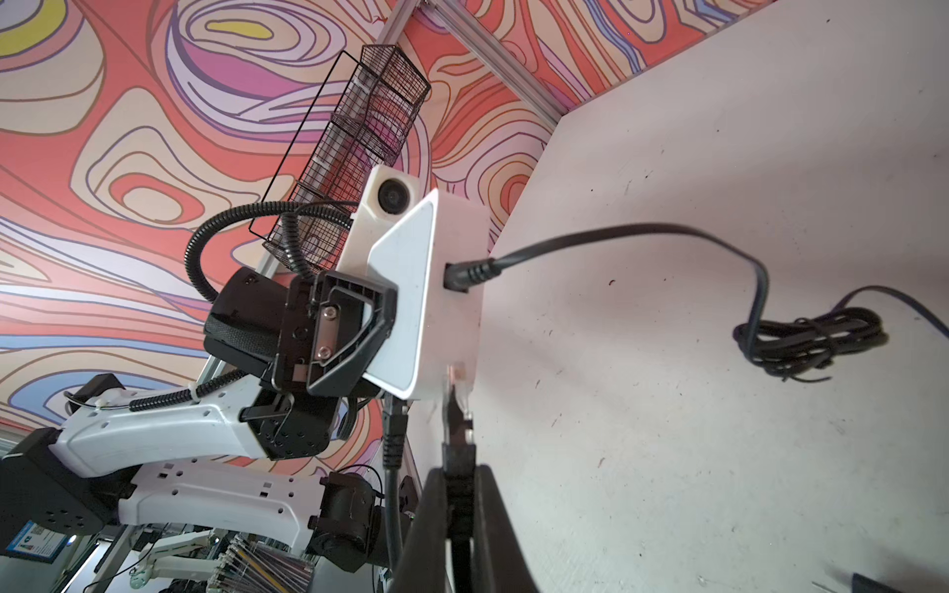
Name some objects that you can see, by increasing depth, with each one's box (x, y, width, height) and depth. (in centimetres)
- black plastic object: [443, 257, 59, 36]; 10.6 cm
- black plastic object: [272, 271, 125, 127]; 17.7 cm
- black plastic object: [377, 179, 33, 36]; 21.7 cm
- black plastic object: [204, 267, 83, 110]; 23.6 cm
- black plastic object: [239, 390, 101, 70]; 26.9 cm
- coiled black cable: [129, 369, 119, 43]; 27.7 cm
- black plastic object: [67, 373, 57, 42]; 30.7 cm
- black plastic object: [307, 472, 104, 101]; 39.0 cm
- black wire basket: [251, 45, 180, 226]; 63.5 cm

